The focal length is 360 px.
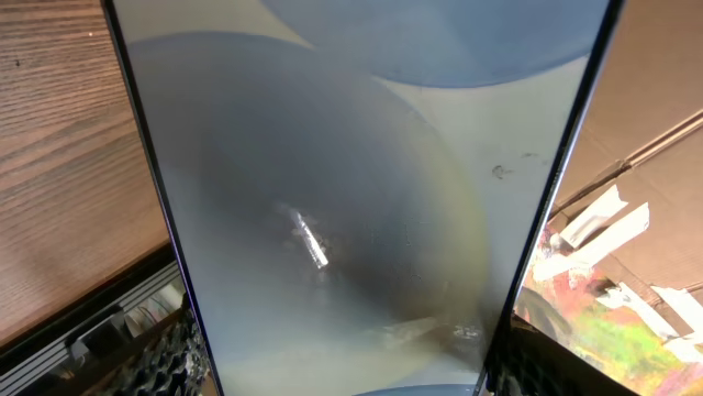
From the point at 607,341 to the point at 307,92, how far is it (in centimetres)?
122.5

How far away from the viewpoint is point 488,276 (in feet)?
0.247

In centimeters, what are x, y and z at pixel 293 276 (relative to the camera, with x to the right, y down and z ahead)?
(-1.3, 1.7, 7.9)

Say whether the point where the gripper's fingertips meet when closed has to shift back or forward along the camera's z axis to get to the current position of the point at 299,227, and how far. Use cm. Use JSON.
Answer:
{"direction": "back", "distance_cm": 2.3}

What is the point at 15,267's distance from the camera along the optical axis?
213mm

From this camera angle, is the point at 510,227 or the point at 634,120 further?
the point at 634,120

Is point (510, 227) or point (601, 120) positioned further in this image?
point (601, 120)

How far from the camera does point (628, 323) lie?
0.913m

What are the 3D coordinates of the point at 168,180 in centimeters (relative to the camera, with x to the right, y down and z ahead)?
(-3.6, -0.3, 6.9)

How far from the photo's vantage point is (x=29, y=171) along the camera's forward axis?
170 mm

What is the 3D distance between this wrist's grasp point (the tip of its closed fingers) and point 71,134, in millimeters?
171

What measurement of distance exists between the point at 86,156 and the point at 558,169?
0.726ft

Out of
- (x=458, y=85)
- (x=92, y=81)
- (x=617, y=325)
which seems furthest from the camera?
(x=617, y=325)

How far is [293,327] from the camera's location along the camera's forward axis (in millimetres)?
87

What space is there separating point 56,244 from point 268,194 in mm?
236

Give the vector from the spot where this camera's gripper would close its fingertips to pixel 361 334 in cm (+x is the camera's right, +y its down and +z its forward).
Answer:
(0.3, 0.0, -0.8)

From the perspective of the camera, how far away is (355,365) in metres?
0.093

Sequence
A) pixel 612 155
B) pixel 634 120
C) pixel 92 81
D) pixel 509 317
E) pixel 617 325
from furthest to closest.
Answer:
pixel 617 325 → pixel 612 155 → pixel 634 120 → pixel 92 81 → pixel 509 317

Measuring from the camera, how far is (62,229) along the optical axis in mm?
219

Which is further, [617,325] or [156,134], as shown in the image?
[617,325]

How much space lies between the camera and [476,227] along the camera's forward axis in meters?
0.070

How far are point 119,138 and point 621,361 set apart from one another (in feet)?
4.168

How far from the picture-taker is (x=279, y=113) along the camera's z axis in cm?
6.2

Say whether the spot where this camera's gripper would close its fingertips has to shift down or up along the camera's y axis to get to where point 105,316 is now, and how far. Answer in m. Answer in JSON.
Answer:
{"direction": "down", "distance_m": 0.071}

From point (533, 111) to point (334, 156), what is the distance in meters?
0.035

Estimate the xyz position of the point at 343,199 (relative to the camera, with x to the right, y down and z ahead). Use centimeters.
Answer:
(-0.2, 0.0, 7.0)

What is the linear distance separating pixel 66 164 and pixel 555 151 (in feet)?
0.725
